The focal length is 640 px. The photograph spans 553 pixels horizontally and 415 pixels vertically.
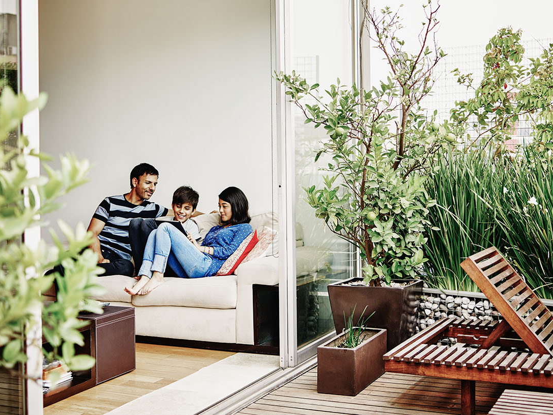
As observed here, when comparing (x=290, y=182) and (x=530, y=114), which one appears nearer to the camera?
(x=290, y=182)

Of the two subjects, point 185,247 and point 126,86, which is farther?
point 126,86

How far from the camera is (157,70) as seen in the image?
5895mm

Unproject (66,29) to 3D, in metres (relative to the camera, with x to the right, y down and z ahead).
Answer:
(-2.11, -1.79, 6.35)

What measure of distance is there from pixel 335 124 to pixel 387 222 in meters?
0.66

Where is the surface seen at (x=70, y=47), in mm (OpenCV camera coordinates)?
(-2059, -1597, 6326)

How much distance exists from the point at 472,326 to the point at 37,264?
280 centimetres

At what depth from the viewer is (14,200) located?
1.04 m

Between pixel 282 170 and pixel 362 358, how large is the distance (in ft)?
3.77

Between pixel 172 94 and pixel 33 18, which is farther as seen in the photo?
pixel 172 94

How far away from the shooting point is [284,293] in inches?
145

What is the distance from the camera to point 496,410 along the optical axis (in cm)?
212

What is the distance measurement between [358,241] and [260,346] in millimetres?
925

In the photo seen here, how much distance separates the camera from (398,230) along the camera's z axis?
3.93 meters

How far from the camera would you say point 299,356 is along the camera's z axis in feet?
12.4

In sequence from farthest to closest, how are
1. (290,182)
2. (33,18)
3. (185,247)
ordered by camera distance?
(185,247)
(290,182)
(33,18)

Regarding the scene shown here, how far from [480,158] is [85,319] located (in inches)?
104

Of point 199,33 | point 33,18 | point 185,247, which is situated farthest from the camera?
point 199,33

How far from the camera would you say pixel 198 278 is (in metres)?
4.47

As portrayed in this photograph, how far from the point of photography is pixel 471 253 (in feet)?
12.9

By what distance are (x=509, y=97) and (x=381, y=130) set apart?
1.87 m

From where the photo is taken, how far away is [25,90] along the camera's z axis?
1979 mm

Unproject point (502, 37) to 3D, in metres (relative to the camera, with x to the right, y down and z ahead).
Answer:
(1.82, -1.37, 5.21)
